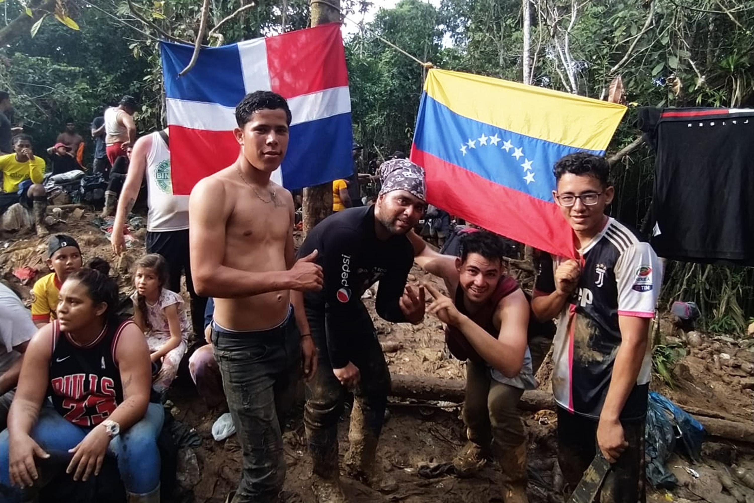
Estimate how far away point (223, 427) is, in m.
3.322
